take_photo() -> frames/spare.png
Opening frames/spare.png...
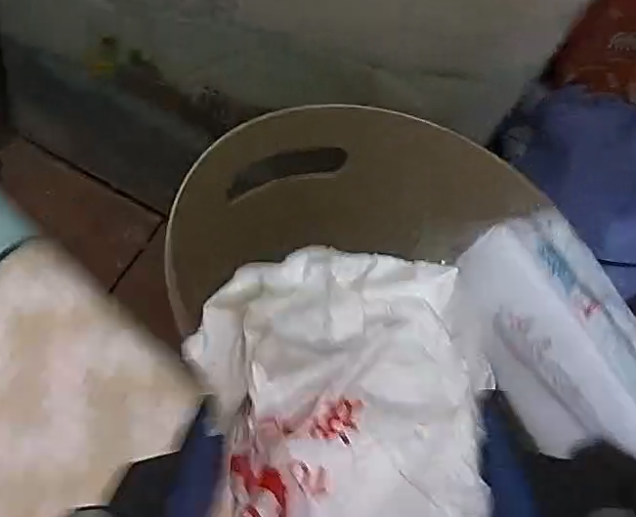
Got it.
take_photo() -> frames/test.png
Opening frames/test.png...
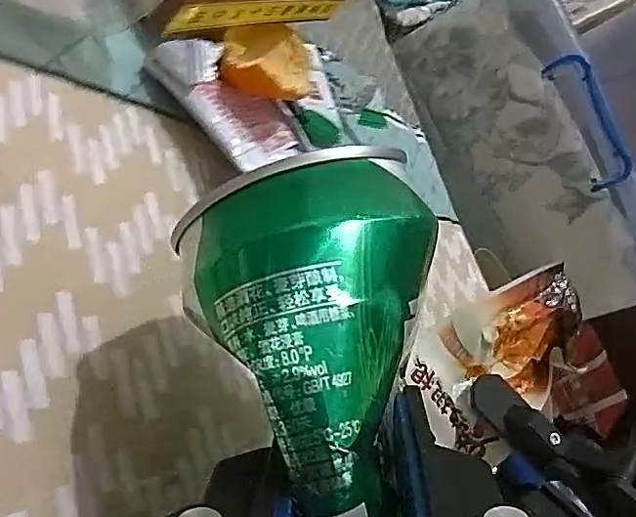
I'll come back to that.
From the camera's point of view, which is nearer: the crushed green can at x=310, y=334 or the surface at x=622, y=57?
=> the crushed green can at x=310, y=334
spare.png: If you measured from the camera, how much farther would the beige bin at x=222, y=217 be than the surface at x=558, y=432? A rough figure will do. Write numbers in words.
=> one hundred forty-nine millimetres
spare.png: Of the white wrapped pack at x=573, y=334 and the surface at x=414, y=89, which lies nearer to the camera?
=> the white wrapped pack at x=573, y=334
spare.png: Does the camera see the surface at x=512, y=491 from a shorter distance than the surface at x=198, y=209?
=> yes
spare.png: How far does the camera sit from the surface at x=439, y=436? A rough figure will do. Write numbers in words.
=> one hundred one millimetres
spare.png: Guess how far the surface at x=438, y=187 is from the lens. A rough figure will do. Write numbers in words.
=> three hundred thirty-nine millimetres
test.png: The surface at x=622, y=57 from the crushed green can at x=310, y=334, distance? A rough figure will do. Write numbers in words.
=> six hundred ninety-nine millimetres
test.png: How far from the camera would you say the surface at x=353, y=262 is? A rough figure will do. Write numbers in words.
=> one hundred millimetres
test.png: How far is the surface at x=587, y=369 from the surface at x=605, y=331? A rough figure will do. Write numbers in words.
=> two hundred two millimetres
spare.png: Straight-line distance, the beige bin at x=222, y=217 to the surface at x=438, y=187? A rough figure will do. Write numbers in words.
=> one hundred twenty-six millimetres
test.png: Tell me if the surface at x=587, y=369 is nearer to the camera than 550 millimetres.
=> no
